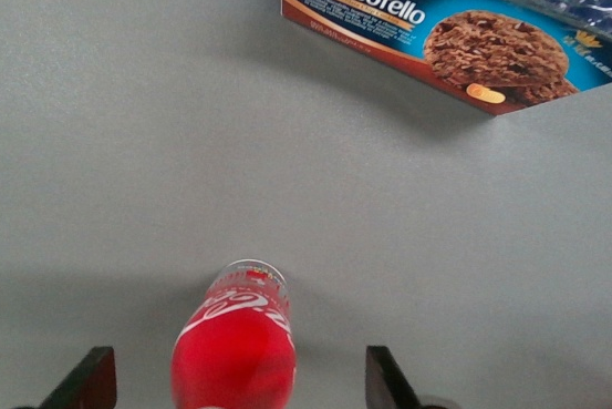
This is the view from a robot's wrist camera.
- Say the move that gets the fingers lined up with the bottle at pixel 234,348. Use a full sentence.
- You point straight at the bottle at pixel 234,348 after moving 0.1 centimetres left and 0.0 centimetres up.
